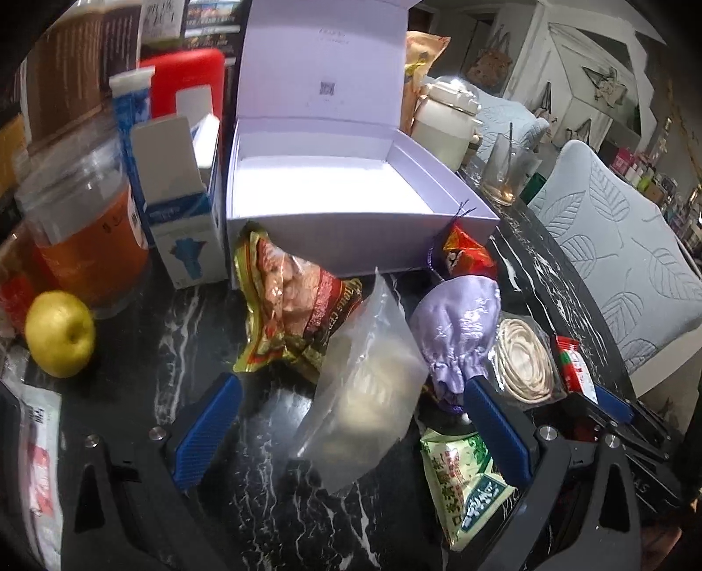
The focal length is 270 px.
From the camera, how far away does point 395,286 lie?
0.683ft

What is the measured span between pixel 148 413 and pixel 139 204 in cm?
14.1

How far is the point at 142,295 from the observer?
6.00 inches

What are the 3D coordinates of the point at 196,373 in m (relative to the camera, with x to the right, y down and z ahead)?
(-0.088, 0.044, 0.133)

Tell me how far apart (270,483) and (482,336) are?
0.129 metres

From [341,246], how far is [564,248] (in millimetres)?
481

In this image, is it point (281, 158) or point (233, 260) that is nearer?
point (233, 260)

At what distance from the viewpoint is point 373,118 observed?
30.7 centimetres

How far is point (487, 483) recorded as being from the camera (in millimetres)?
106

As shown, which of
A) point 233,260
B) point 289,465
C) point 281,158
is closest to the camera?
point 289,465

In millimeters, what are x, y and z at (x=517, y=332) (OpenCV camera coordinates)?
(132, 28, 181)

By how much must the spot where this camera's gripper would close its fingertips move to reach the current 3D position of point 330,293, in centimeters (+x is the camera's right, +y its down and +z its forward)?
(-0.9, -3.7, -0.5)

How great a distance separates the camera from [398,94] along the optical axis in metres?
0.296

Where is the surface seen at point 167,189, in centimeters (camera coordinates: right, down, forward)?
(-9.5, -5.6, 10.8)

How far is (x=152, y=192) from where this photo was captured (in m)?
0.105

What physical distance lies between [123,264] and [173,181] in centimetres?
6.9

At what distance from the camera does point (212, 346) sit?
146mm

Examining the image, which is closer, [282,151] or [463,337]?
[463,337]

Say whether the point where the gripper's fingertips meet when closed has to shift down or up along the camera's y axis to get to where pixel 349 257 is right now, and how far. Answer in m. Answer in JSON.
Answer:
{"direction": "up", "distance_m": 0.063}

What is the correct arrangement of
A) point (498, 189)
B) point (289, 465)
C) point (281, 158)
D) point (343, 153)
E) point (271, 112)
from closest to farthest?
point (289, 465)
point (271, 112)
point (281, 158)
point (343, 153)
point (498, 189)

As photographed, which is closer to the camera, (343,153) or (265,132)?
(265,132)

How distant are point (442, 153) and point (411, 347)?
348 millimetres

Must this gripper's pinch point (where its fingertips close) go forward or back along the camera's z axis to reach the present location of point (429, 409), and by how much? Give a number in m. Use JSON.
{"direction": "forward", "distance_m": 0.019}

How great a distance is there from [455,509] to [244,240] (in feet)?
0.589

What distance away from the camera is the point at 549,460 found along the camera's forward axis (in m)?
0.049

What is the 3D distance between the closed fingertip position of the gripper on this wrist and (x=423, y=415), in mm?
59

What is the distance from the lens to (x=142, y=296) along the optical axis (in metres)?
0.152
